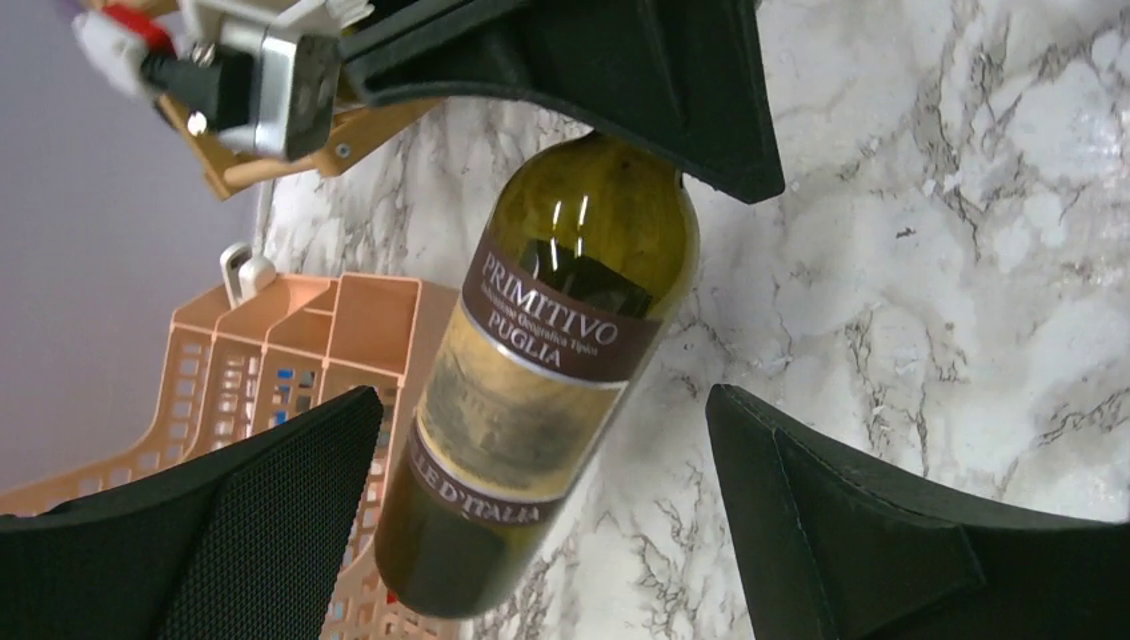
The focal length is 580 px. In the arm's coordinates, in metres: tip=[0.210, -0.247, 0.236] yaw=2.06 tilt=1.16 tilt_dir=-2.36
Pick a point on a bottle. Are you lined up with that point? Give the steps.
Bottle: at (586, 256)
Spot straight below the gripper: (766, 423)
Error right in the image ≈ 0.001 m
Error up in the image ≈ 0.045 m
Image right, in the arm's axes = (cos(yaw), sin(yaw)) = (cos(2.06), sin(2.06)) = (-0.470, 0.883)
Image up, in the arm's axes = (-sin(yaw), cos(yaw)) = (-0.883, -0.470)
Move = error right * image right + error up * image up = 0.001 * (-0.470, 0.883) + 0.045 * (-0.883, -0.470) = (-0.040, -0.020) m
New position = tip + move = (0.210, -0.247) + (-0.040, -0.020) = (0.170, -0.267) m
Distance to move = sqrt((-0.040)^2 + (-0.020)^2) = 0.045 m
Lined up (within 0.02 m)? 0.045 >= 0.02, so no
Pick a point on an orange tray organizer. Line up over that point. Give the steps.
Orange tray organizer: at (272, 339)
Spot straight below the gripper: (766, 423)
Error right in the image ≈ -0.348 m
Error up in the image ≈ 0.071 m
Image right, in the arm's axes = (cos(yaw), sin(yaw)) = (cos(2.06), sin(2.06)) = (-0.470, 0.883)
Image up, in the arm's axes = (-sin(yaw), cos(yaw)) = (-0.883, -0.470)
Move = error right * image right + error up * image up = -0.348 * (-0.470, 0.883) + 0.071 * (-0.883, -0.470) = (0.101, -0.341) m
New position = tip + move = (0.210, -0.247) + (0.101, -0.341) = (0.311, -0.588) m
Distance to move = sqrt(0.101^2 + (-0.341)^2) = 0.356 m
Lined up to begin with (within 0.02 m)? 0.356 >= 0.02, so no
